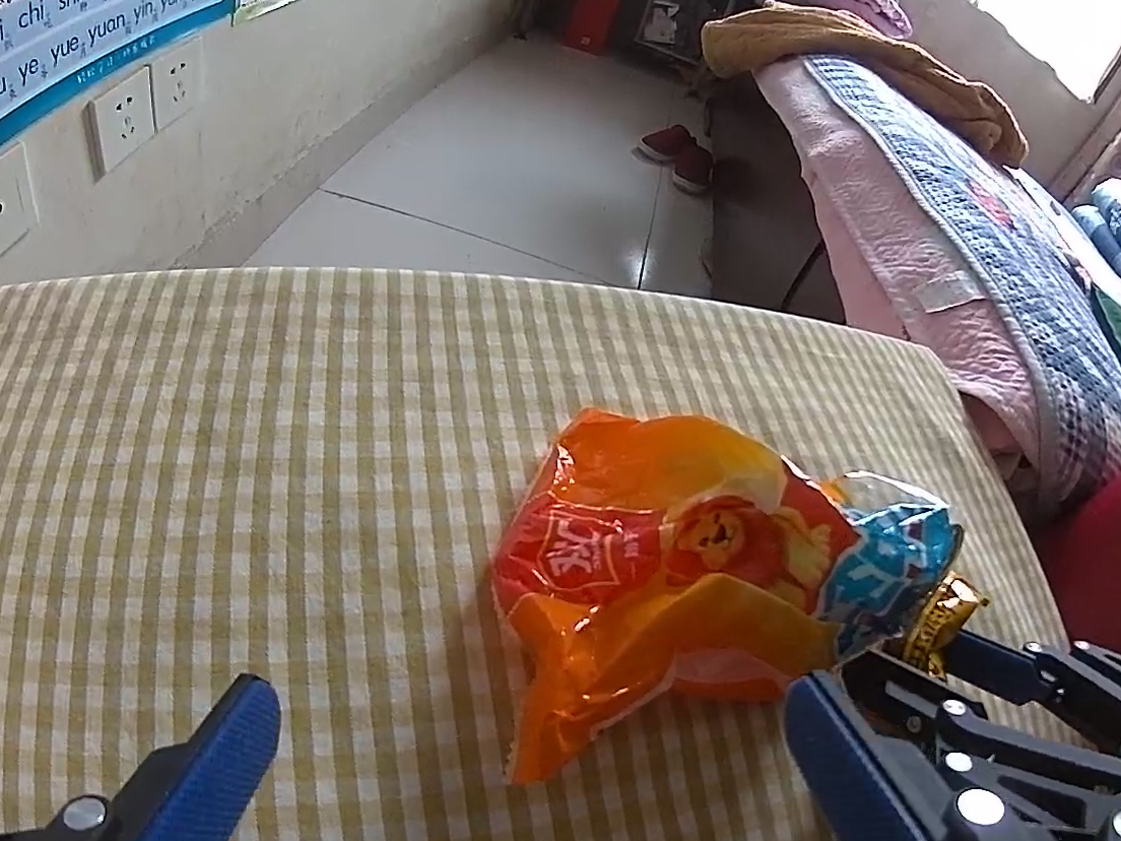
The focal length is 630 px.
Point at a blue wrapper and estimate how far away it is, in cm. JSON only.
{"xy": [885, 557], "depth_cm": 13.7}
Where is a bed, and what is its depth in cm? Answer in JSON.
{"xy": [945, 201], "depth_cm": 44.6}
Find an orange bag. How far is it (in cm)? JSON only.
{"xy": [662, 576], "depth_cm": 14.9}
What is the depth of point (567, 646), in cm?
13.7
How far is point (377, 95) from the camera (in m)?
1.012
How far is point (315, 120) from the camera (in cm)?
84.3
